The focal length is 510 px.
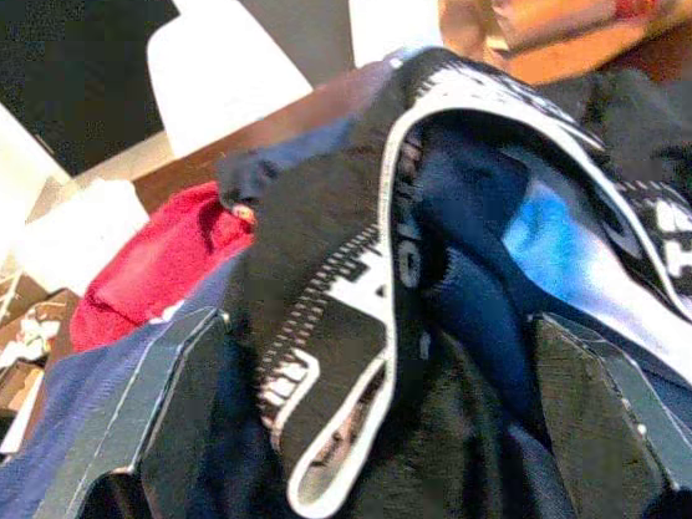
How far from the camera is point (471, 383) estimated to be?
10.1cm

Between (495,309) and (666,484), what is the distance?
0.044 meters

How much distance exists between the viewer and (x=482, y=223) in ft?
0.344

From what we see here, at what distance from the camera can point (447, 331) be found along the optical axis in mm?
105

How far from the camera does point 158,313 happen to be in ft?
0.927

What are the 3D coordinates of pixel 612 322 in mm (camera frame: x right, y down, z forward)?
(58, 14, 110)

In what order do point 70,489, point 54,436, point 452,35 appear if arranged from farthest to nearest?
point 452,35
point 54,436
point 70,489

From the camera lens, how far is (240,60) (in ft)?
3.524

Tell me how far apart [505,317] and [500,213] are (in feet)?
0.074

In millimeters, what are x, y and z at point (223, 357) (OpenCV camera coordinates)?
(-26, 21, 111)

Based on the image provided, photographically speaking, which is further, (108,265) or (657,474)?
(108,265)

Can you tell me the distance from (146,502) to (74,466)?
1.0cm

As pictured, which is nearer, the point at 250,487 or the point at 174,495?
the point at 174,495

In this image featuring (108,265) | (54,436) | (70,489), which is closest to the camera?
(70,489)

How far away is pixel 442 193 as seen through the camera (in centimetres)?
9.9

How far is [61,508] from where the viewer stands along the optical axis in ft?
0.200

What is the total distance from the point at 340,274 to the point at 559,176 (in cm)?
5.3

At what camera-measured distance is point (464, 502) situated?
97mm

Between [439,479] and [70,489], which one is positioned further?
[439,479]

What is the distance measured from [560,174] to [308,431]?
77 mm

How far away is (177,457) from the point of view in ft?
0.257

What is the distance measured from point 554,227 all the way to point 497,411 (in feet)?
0.137

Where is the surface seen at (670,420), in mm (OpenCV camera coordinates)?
(47, 23, 74)
